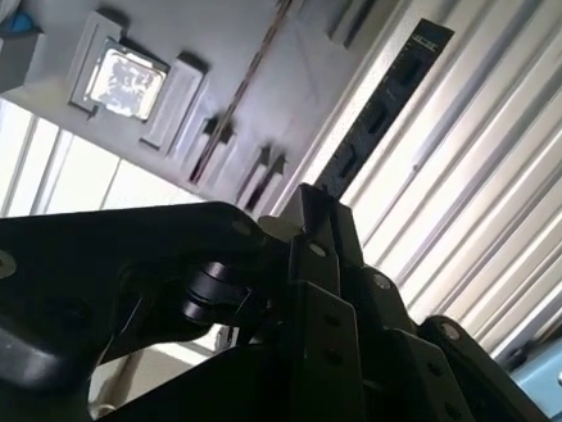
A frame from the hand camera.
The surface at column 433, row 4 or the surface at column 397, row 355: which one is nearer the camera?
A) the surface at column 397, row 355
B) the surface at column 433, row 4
A) the surface at column 397, row 355
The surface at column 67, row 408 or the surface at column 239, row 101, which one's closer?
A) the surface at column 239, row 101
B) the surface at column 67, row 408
B) the surface at column 67, row 408
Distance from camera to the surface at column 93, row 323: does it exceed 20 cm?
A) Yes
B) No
B) No
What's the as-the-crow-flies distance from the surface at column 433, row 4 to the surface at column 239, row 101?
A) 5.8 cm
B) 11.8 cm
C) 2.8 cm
B) 11.8 cm
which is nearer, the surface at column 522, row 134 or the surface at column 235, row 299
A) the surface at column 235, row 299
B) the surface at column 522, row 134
A) the surface at column 235, row 299
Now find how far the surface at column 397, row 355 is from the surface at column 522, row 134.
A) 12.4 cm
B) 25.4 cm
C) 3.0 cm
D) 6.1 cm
B) 25.4 cm
